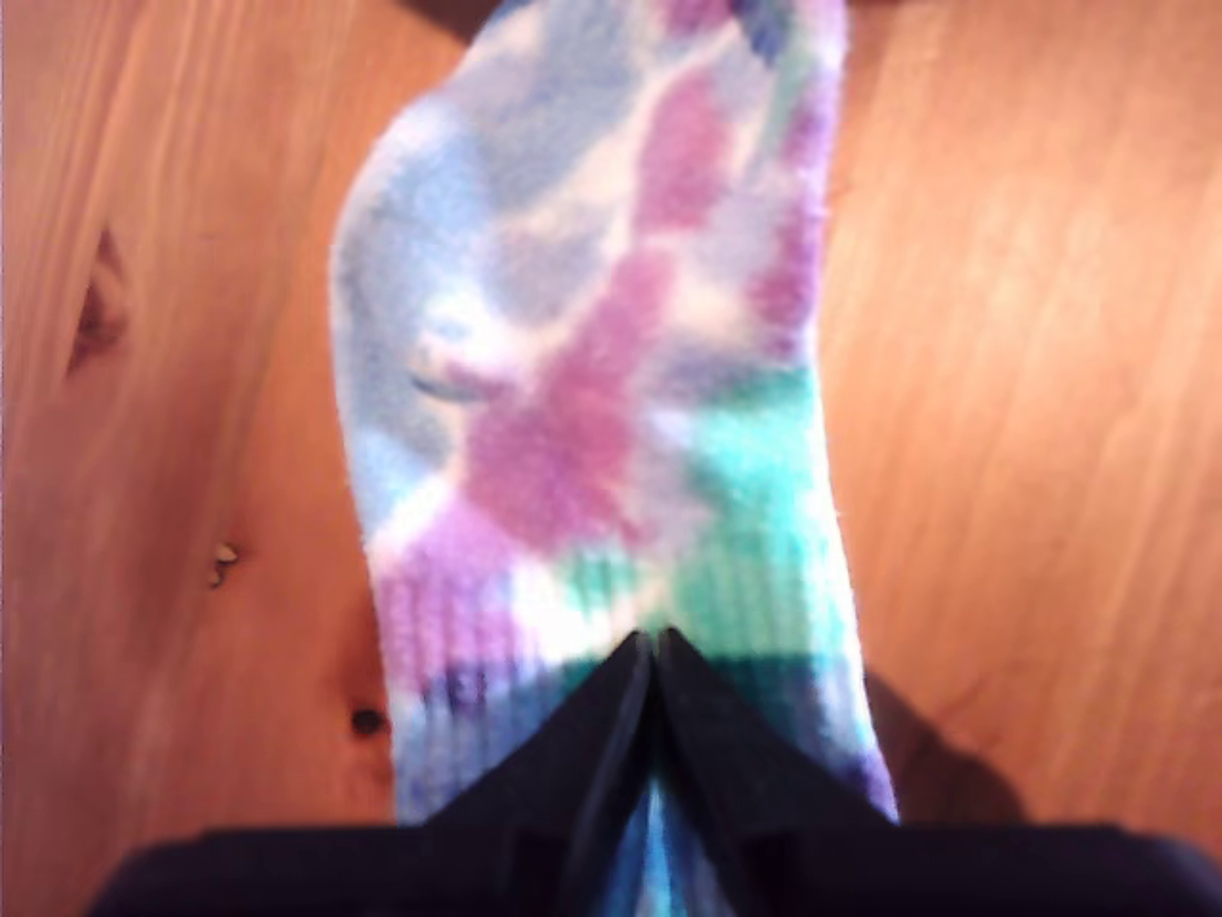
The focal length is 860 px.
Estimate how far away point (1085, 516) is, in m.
0.114
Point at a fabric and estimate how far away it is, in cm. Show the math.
Pixel: (575, 262)
Endpoints: (346, 428), (819, 399)
Apparent size = sqrt((819 - 346)**2 + (428 - 399)**2) = 474 px
Physical size ~ 7.4 cm
Depth = focal length * physical size / apparent size = 860 * 7.4 / 474 = 13.4 cm
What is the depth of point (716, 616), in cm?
12.4
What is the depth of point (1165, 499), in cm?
11.2
